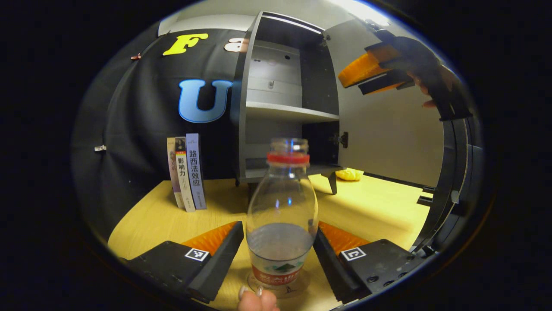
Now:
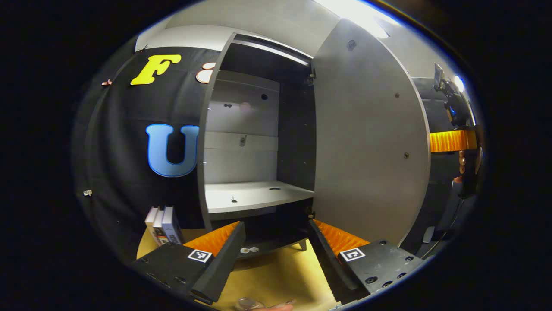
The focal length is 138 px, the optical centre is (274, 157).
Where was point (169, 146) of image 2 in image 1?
[200, 96]
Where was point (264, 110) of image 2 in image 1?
[287, 66]
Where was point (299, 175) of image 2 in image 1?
[324, 111]
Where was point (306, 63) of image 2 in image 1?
[320, 32]
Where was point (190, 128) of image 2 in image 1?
[220, 82]
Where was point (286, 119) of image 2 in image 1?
[308, 72]
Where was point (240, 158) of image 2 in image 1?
[269, 100]
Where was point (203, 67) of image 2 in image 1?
[229, 41]
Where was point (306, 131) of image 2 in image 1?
[326, 75]
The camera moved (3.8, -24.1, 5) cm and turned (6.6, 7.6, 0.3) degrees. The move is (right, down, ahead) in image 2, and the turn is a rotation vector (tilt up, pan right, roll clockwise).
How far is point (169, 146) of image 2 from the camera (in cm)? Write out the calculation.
Match in image 1: (200, 96)
Lens distortion: too large to triangulate
Depth by eye ≈ 53.1 cm
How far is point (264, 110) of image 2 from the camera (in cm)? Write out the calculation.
Match in image 1: (287, 66)
Lens distortion: too large to triangulate
Depth by eye ≈ 62.7 cm
